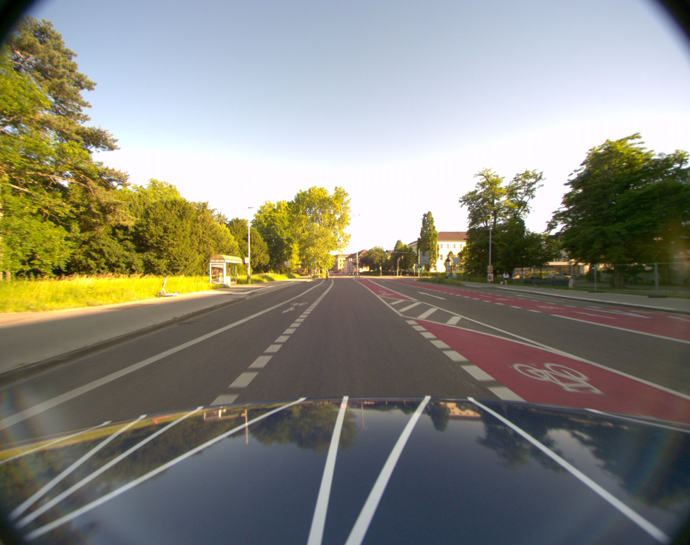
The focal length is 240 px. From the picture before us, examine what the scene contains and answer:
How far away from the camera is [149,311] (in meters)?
9.70

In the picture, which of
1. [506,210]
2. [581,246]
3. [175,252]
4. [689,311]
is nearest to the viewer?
[689,311]

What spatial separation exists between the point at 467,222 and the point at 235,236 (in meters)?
51.0

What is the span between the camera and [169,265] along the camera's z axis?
138 feet

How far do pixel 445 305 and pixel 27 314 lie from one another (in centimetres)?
1621

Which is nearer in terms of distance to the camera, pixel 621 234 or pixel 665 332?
pixel 665 332

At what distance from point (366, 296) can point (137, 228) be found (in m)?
49.1

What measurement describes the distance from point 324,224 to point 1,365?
69.4 meters

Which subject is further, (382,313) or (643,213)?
(643,213)

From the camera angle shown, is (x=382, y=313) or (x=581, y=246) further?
(x=581, y=246)

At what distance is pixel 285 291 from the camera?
1948 cm

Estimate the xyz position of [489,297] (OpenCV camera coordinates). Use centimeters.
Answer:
(897, 141, 1520)

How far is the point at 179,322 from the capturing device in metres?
7.98

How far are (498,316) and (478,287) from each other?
19.2 metres

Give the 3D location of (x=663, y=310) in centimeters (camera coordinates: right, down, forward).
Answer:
(1374, 155, 1050)

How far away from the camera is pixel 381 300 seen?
13009mm

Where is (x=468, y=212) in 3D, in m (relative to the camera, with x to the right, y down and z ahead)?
(21.24, -10.93, 42.18)

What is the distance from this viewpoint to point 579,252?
2485 cm

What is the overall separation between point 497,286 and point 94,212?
46876 mm

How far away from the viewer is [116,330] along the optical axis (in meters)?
6.76

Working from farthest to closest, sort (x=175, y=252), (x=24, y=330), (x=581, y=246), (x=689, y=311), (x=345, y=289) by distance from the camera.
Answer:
1. (x=175, y=252)
2. (x=581, y=246)
3. (x=345, y=289)
4. (x=689, y=311)
5. (x=24, y=330)

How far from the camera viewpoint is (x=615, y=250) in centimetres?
2306

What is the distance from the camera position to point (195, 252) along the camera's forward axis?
45.1 meters
